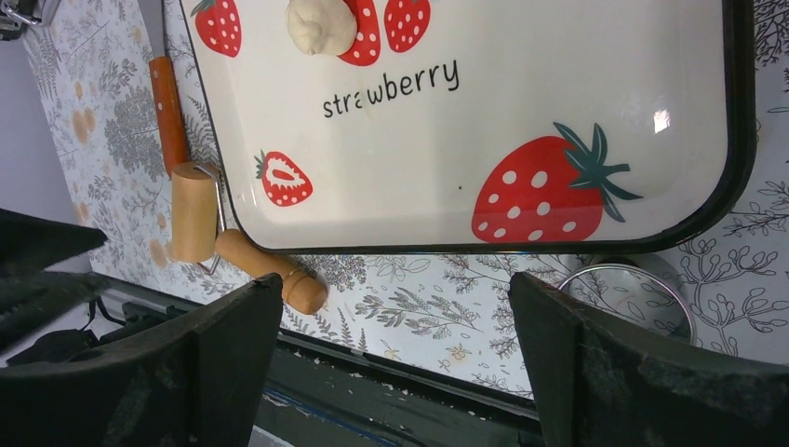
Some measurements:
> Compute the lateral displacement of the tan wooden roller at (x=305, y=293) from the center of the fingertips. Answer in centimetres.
left: 7.4 centimetres
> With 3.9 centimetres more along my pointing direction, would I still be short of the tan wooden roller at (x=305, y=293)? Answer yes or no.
yes
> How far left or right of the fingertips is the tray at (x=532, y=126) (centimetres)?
right: 7.3 centimetres
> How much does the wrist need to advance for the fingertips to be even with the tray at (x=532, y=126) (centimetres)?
9.8 centimetres
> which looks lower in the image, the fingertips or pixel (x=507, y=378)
pixel (x=507, y=378)
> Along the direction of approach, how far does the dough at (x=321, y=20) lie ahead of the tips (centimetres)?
16.8 centimetres
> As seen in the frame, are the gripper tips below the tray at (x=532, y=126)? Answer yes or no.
yes
